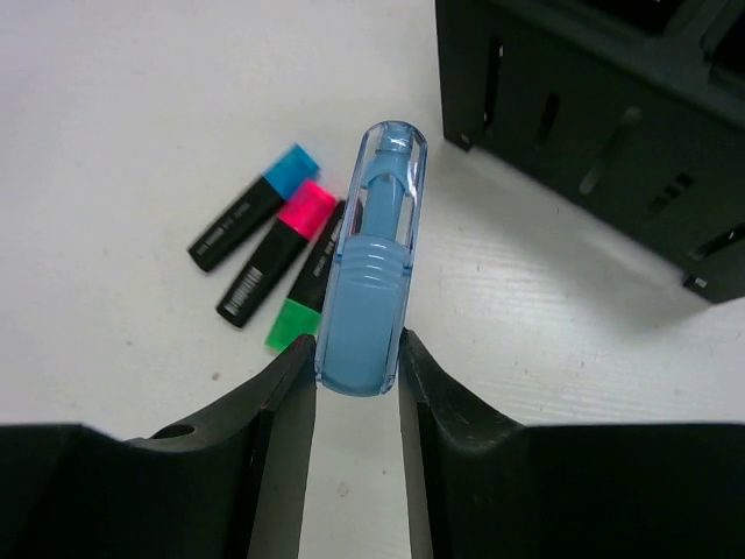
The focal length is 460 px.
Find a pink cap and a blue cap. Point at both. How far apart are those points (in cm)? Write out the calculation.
Pink cap: at (309, 209), depth ~ 29.6 cm
Blue cap: at (296, 165), depth ~ 30.3 cm
Offset in the image plane ~ 3.1 cm
Depth offset = 30.3 - 29.6 = 0.7 cm
Total distance = sqrt(offset in the image plane**2 + depth offset**2) = sqrt(3.1**2 + 0.7**2) = 3.2 cm
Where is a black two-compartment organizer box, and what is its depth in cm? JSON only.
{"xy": [611, 99], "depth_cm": 17.2}
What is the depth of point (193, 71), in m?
0.35
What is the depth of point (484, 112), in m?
0.24
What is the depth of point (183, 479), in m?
0.05
